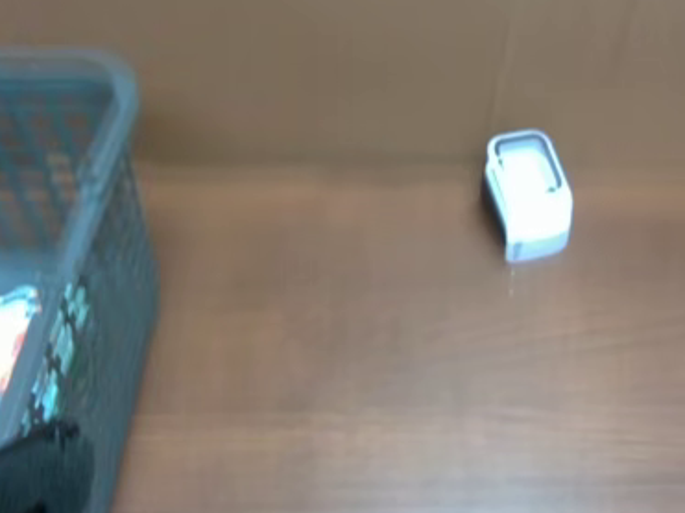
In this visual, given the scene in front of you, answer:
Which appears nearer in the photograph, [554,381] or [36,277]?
[554,381]

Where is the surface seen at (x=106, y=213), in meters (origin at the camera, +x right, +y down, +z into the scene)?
(-0.192, -0.036, 0.509)

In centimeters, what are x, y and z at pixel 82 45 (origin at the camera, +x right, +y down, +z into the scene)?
(-31.3, -25.7, 74.8)

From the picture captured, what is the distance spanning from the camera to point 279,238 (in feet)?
2.515

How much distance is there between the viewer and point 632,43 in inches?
27.26

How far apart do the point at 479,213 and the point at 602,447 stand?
0.328m

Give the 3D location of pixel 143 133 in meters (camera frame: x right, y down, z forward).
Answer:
(-0.274, -0.171, 0.854)

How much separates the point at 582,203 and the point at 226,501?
0.566 metres

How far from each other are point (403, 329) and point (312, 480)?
0.623 feet

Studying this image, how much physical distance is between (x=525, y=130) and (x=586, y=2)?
195 millimetres

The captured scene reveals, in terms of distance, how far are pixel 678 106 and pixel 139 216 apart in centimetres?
68.9

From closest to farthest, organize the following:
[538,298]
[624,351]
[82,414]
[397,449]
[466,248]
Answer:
[82,414], [397,449], [624,351], [538,298], [466,248]

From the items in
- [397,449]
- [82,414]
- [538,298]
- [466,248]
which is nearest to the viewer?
[82,414]

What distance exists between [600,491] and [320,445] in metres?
0.276

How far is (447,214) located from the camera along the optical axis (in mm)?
781

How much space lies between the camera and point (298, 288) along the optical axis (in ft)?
2.361

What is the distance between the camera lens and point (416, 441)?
601 millimetres

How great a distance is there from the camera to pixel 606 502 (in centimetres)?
55.5

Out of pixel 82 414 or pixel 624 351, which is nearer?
pixel 82 414

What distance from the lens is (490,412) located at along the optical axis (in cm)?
61.5

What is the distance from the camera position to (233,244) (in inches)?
30.02

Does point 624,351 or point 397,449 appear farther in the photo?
point 624,351

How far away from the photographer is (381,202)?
799 millimetres
